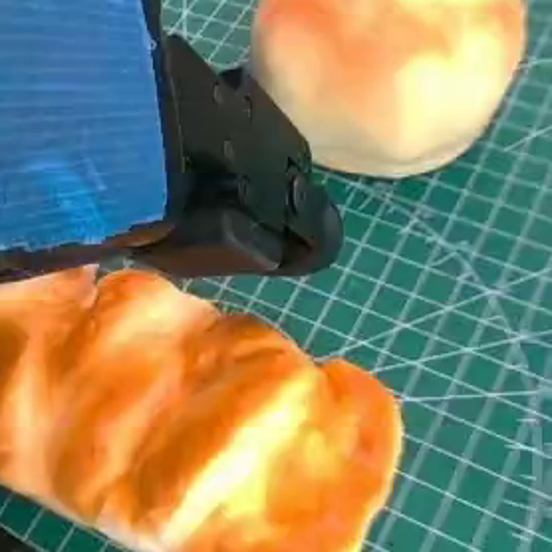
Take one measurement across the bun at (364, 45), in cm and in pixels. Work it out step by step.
True span ≈ 7.4 cm
Endpoints: (251, 45), (525, 45)
Span in the image = 525 - 251 = 274 px
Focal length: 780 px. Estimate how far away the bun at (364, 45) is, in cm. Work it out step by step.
Distance from the camera = focal length · true span / span in the image = 780 · 7.4 / 274 = 21.1 cm
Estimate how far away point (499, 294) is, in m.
0.21
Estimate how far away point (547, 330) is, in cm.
20.1
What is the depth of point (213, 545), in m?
0.15
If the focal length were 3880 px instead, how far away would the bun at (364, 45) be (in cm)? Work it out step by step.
Distance from the camera = focal length · true span / span in the image = 3880 · 7.4 / 274 = 104.8 cm
